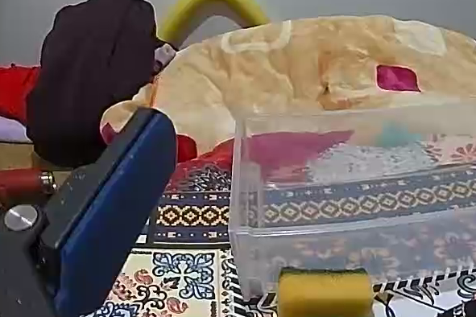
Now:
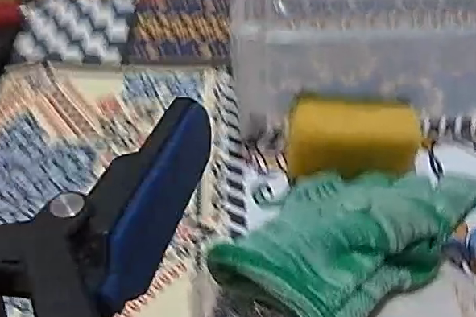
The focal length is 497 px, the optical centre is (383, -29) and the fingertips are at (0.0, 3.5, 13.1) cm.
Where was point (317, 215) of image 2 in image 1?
out of view
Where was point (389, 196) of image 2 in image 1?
out of view
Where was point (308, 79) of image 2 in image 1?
[292, 256]
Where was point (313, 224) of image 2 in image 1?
out of view
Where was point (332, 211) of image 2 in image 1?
out of view
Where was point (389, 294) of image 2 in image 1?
out of view
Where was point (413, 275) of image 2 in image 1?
out of view
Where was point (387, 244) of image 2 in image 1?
out of view
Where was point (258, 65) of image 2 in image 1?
[253, 248]
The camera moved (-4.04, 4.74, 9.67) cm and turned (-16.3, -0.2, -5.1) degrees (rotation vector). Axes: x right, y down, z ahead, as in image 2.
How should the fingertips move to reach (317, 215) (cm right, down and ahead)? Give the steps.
Same point in image 1: out of view, so can't triangulate
Depth by eye ≈ 16.0 cm
Right of the camera ≈ -2.4 cm
Down from the camera ≈ 8.6 cm
Offset = (right, down, depth) − fingertips = (-2.4, 8.6, 16.0) − (0.0, 3.5, 13.1) = (-2.4, 5.1, 2.9) cm
Would closing now pinch that exact spot? no
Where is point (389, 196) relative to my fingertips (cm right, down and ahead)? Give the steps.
Same point in image 1: out of view, so can't triangulate
Depth by eye ≈ 17.7 cm
Right of the camera ≈ 0.2 cm
Down from the camera ≈ 8.7 cm
Offset = (right, down, depth) − fingertips = (0.2, 8.7, 17.7) − (0.0, 3.5, 13.1) = (0.2, 5.2, 4.6) cm
Would closing now pinch that exact spot? no
